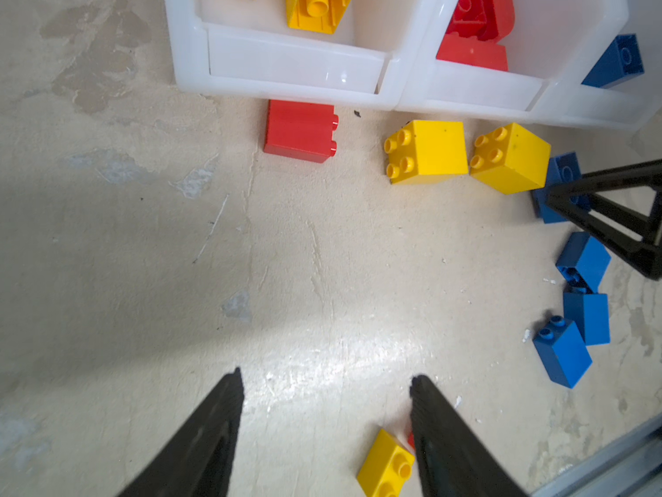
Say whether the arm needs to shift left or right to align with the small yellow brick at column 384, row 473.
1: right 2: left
1
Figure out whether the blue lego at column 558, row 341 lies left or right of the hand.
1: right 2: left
1
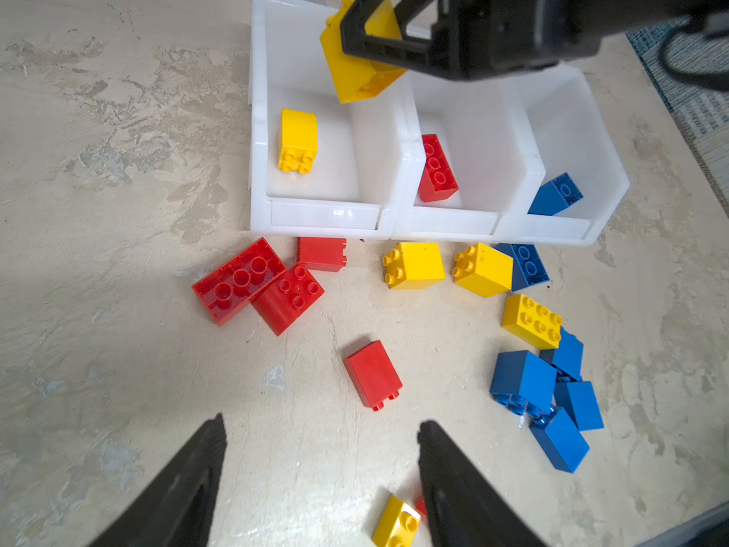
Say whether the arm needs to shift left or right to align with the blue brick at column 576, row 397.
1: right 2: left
1
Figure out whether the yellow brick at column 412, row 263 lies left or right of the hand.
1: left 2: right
2
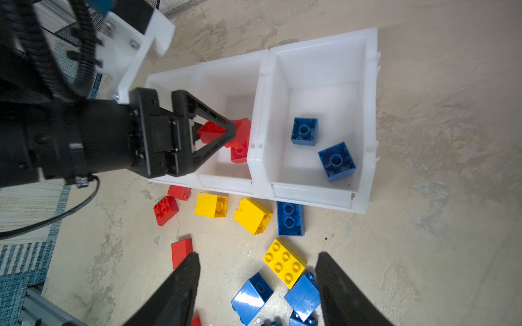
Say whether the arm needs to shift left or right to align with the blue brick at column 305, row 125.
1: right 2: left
1
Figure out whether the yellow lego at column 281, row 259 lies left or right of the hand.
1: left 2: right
2
